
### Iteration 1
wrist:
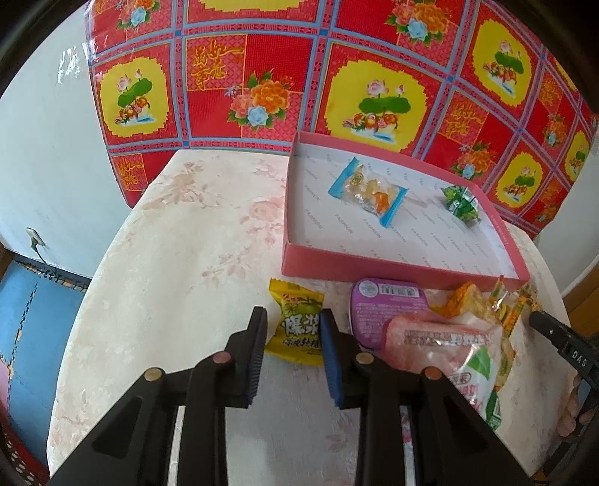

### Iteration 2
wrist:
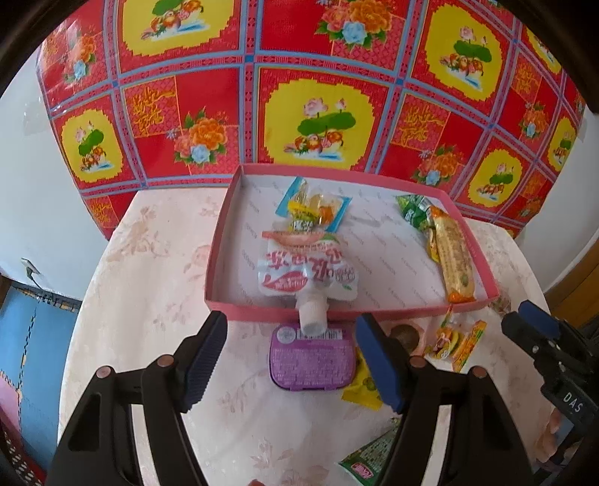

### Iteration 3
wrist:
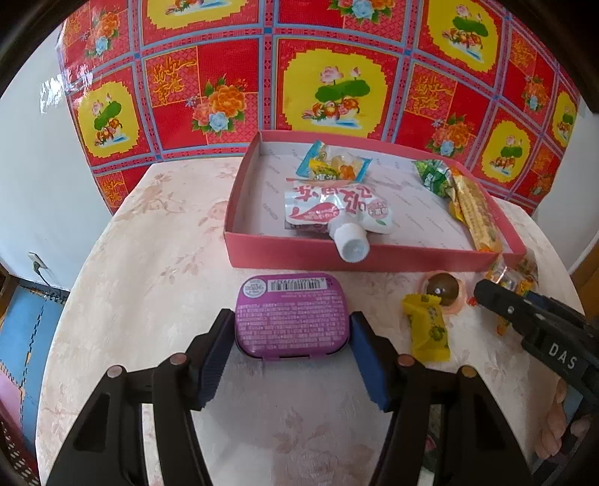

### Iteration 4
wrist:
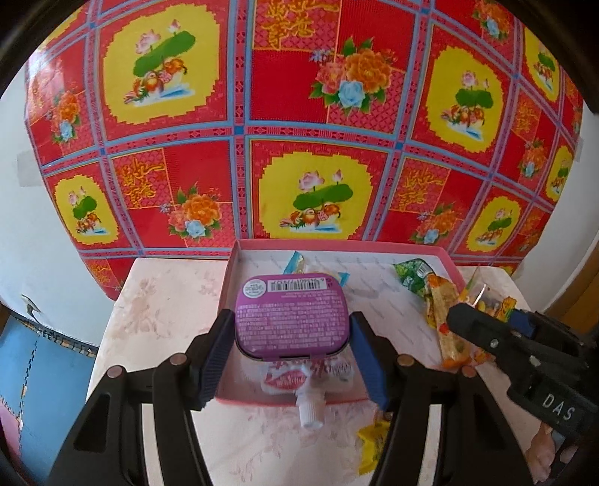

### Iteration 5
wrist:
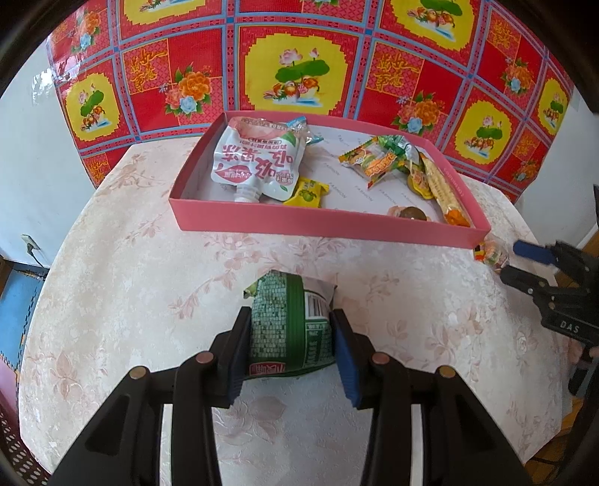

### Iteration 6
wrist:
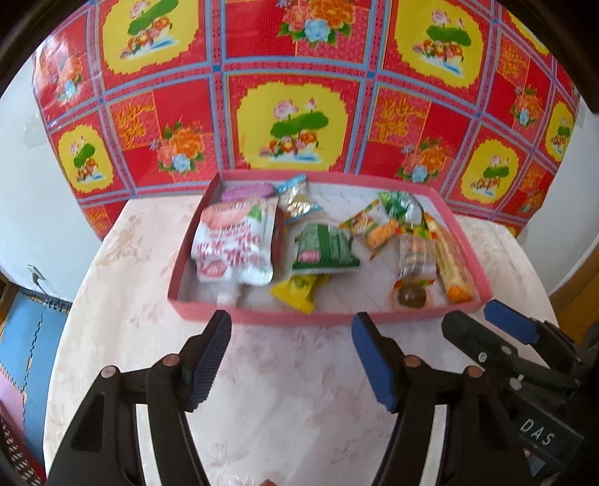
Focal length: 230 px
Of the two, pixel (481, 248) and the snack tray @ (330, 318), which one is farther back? Pixel (481, 248)
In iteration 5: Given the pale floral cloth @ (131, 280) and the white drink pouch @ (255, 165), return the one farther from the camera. The white drink pouch
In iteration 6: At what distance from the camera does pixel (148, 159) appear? 225 millimetres
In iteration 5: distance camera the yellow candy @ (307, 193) 166 millimetres
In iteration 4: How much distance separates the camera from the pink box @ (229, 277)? 225 millimetres
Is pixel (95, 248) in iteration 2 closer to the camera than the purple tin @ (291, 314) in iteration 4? No
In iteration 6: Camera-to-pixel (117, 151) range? 206 millimetres
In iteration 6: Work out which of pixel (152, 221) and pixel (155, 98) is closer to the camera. Pixel (155, 98)
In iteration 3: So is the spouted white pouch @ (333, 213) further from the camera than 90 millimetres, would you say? Yes
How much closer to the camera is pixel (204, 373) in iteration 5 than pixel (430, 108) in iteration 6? 110 millimetres
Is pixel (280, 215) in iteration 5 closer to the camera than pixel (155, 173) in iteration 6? Yes
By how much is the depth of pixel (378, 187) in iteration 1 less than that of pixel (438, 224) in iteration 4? 48 millimetres
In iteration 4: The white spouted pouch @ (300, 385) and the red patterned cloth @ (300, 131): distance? 199 millimetres
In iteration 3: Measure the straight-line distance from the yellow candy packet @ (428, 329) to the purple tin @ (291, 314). 78 millimetres
